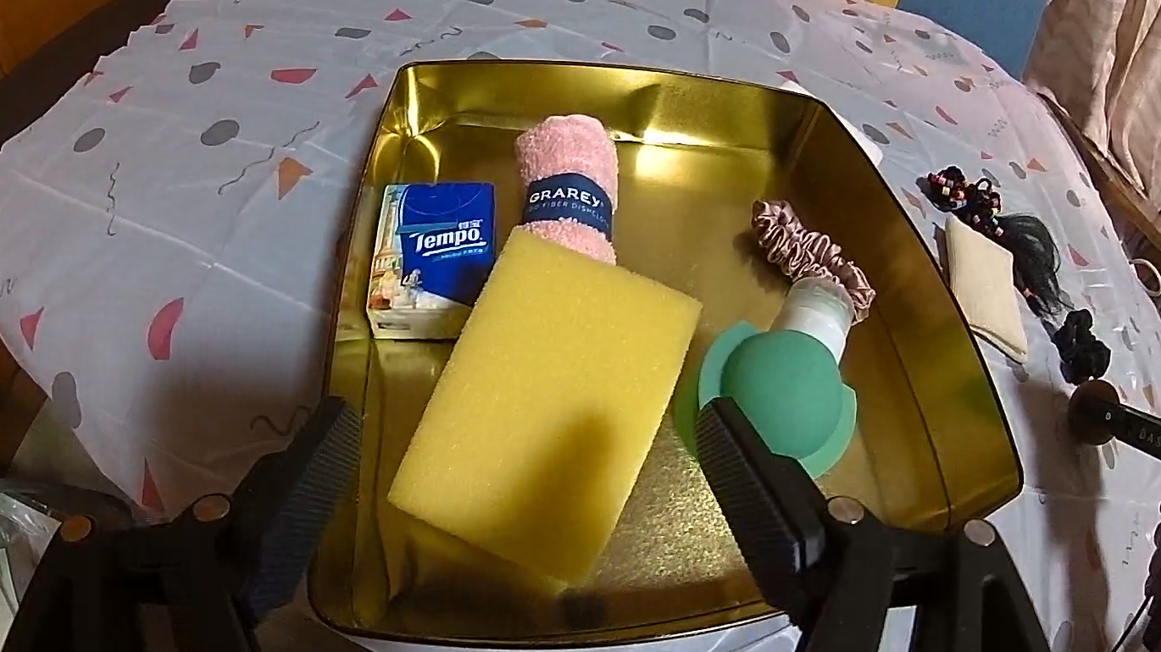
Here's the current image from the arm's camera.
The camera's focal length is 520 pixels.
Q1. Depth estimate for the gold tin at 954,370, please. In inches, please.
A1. Depth: 7.3 inches.

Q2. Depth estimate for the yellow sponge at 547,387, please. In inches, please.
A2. Depth: 6.3 inches.

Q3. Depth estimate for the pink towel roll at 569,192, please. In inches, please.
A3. Depth: 8.7 inches.

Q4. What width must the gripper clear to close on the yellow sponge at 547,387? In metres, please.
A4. That'd be about 0.069 metres.

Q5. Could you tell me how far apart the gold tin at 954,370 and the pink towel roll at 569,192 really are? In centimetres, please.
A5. About 21.0 centimetres.

